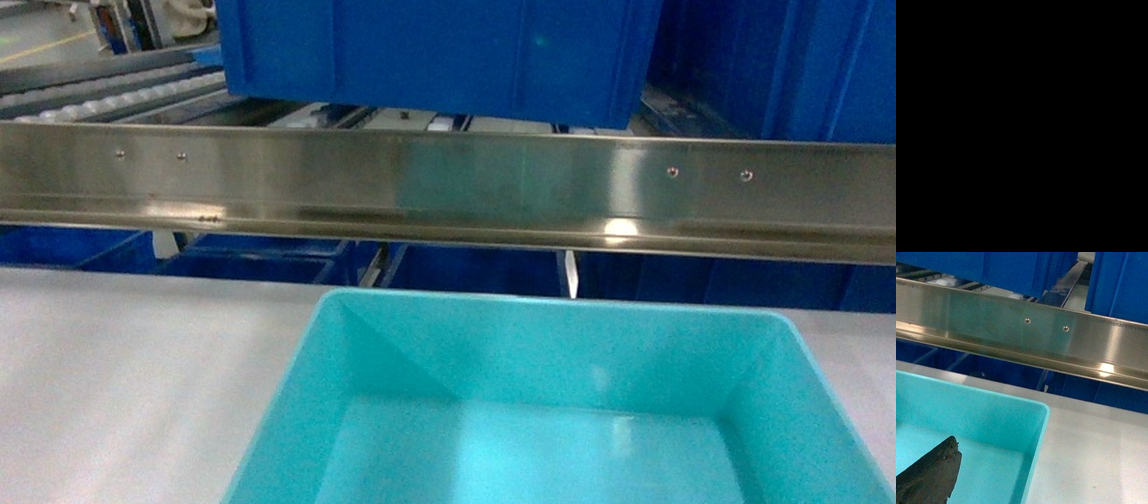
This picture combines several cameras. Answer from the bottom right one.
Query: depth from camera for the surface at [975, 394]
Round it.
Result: The camera is 0.34 meters from the surface at [975, 394].
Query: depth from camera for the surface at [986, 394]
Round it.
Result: The camera is 0.34 meters from the surface at [986, 394].
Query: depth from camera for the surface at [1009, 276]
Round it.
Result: The camera is 0.53 meters from the surface at [1009, 276].
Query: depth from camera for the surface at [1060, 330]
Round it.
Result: The camera is 0.39 meters from the surface at [1060, 330].
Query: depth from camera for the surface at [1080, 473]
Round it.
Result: The camera is 0.36 meters from the surface at [1080, 473].
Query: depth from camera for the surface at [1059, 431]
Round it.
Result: The camera is 0.42 meters from the surface at [1059, 431].
